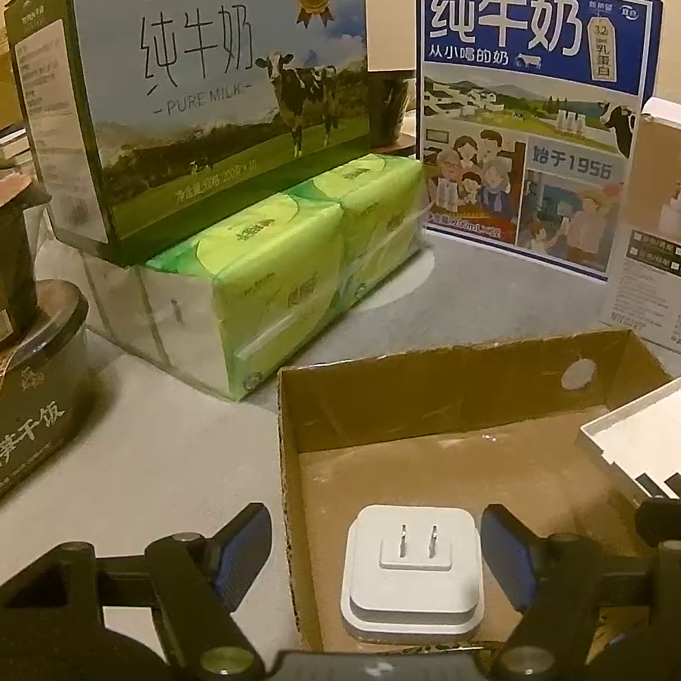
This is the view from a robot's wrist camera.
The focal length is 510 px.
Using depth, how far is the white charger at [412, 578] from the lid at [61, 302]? 276mm.
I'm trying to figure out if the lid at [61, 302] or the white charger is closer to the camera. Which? The white charger.
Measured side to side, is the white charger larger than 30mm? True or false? True.
